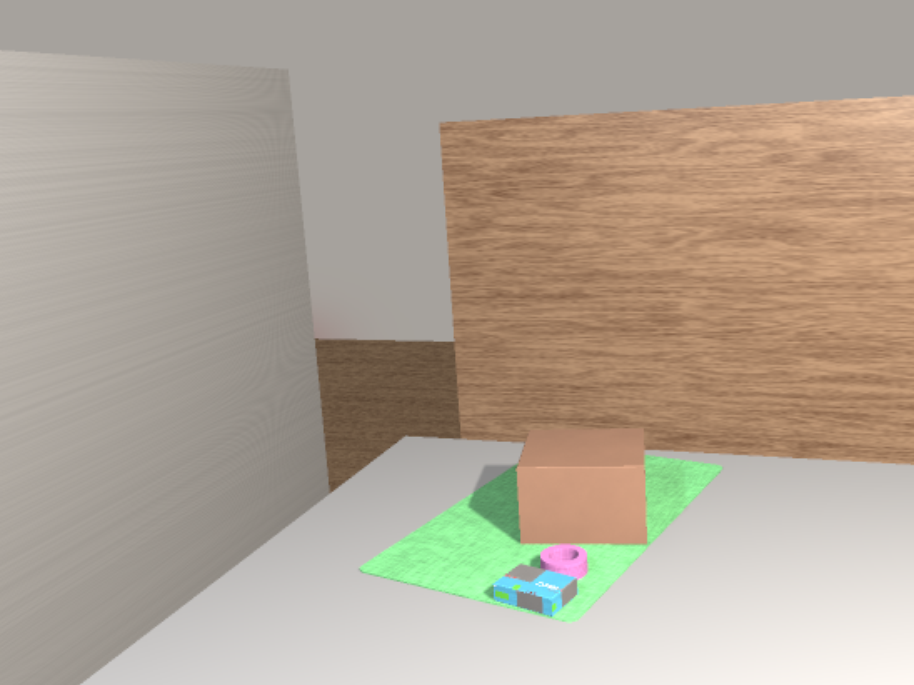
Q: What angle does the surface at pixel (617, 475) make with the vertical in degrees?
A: 2 deg
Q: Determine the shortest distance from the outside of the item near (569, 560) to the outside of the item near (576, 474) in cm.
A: 3.9 centimeters
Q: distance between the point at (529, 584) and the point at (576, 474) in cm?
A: 15.1 centimeters
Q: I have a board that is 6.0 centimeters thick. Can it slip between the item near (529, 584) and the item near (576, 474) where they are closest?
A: yes
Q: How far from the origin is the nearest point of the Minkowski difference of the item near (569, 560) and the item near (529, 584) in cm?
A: 1.3 centimeters
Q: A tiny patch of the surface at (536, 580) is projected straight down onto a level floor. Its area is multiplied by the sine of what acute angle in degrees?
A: 90 deg
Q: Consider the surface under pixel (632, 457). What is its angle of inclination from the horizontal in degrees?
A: 0 deg
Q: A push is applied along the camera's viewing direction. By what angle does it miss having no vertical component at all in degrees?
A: 13 deg
